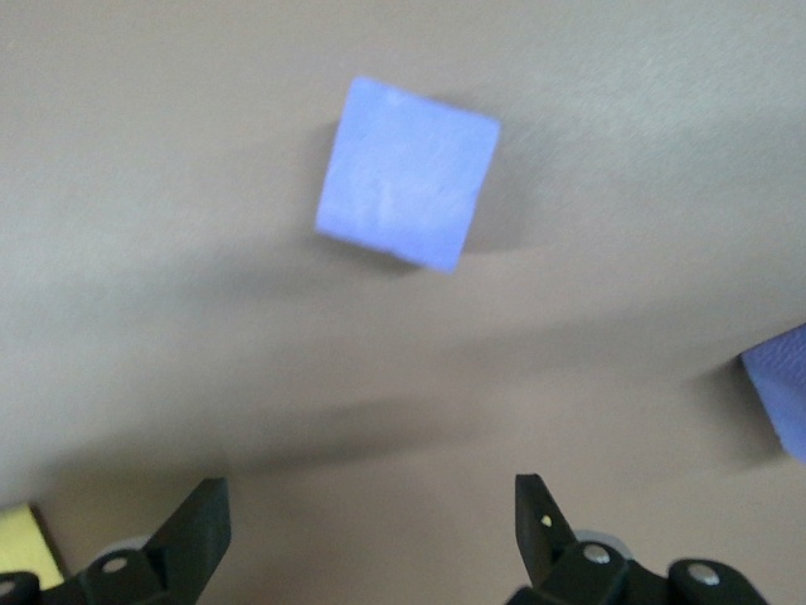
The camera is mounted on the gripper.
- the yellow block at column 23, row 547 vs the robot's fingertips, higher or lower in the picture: lower
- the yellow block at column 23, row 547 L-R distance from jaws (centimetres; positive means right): -23
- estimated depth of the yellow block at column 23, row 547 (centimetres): 31
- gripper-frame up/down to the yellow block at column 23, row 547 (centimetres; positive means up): -11
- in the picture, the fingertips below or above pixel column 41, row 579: above
